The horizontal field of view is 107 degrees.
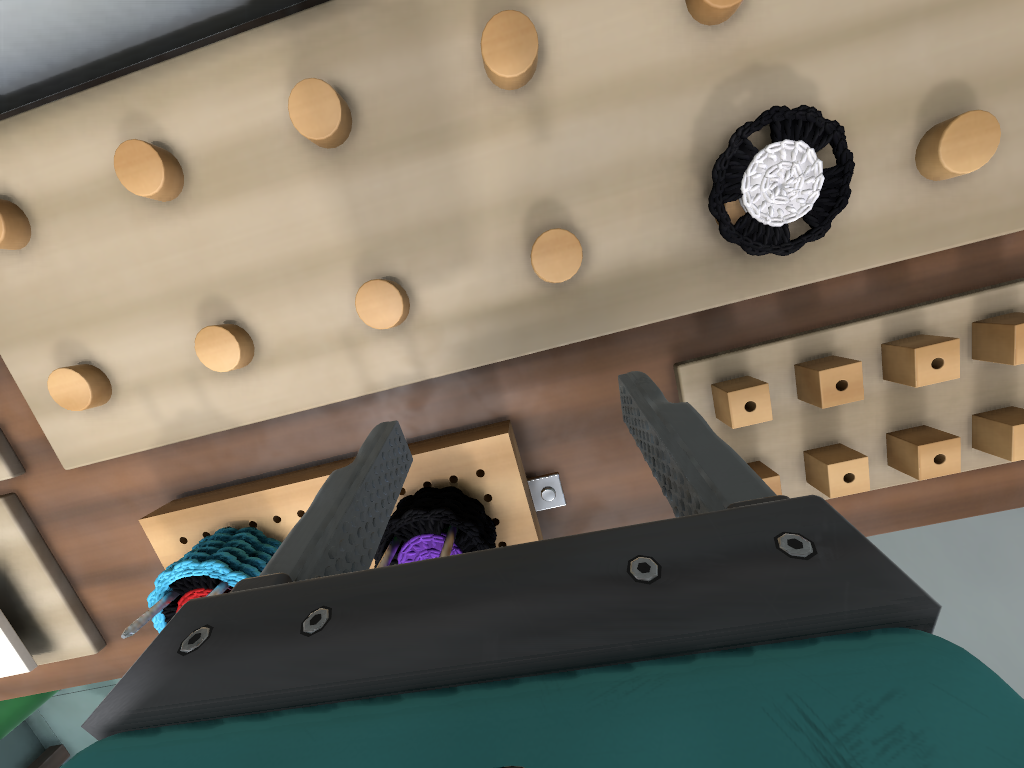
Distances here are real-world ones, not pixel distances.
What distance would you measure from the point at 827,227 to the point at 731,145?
0.210 ft

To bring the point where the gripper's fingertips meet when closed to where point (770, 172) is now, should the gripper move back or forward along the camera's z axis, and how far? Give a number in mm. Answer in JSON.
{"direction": "forward", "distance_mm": 34}

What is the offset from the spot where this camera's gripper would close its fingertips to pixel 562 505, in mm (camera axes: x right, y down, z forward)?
(35, 68, 103)

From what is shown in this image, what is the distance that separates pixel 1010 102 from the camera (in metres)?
0.19

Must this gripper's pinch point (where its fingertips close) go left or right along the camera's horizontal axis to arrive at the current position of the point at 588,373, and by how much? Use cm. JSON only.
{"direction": "right", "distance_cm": 4.9}

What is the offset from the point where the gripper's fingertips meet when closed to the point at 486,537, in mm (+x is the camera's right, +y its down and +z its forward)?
(-14, 73, 62)

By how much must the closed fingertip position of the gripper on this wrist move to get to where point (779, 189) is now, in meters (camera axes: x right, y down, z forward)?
(0.132, -0.109, 0.034)

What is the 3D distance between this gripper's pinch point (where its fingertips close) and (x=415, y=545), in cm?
10.8

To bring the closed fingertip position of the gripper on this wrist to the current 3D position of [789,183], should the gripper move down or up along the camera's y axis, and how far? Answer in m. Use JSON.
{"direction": "up", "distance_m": 0.112}

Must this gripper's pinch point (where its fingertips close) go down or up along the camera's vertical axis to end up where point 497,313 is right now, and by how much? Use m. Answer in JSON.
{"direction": "up", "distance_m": 0.055}

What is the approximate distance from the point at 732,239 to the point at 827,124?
6.3 centimetres

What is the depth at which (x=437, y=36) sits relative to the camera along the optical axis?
192 mm

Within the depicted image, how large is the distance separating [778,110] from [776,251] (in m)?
0.06

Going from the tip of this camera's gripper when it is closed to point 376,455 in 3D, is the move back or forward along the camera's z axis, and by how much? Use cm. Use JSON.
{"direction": "back", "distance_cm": 2.3}

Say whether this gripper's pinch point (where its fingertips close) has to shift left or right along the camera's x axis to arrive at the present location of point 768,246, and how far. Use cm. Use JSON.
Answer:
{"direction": "right", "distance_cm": 13.1}

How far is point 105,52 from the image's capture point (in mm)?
210

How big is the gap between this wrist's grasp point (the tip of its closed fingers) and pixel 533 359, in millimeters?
91

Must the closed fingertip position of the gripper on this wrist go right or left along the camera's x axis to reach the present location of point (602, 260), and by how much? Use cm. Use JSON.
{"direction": "right", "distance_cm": 5.2}

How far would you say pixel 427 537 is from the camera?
209 millimetres

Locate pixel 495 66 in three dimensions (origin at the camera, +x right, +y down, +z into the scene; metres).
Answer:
(-0.008, -0.154, 0.184)
